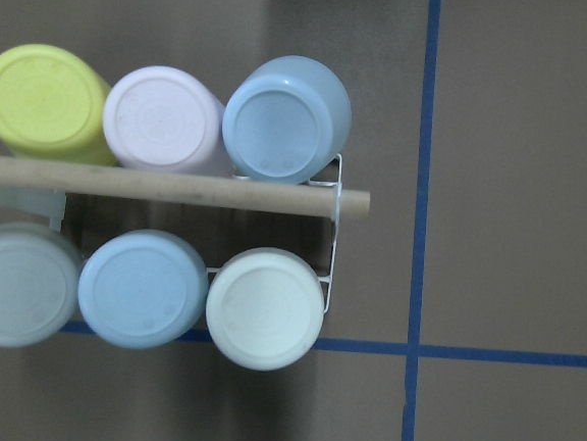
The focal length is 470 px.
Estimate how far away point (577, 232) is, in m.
0.396
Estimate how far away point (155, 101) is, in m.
0.236
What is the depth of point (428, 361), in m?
0.385
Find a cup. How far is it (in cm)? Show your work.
Location: (286, 125)
Edges: (245, 80), (327, 162)
Span in the image = √((327 − 245)² + (162 − 80)²) = 116 px
Real span ≈ 5.7 cm
Distance = focal length × real span / span in the image = 470 × 5.7 / 116 = 23.1 cm
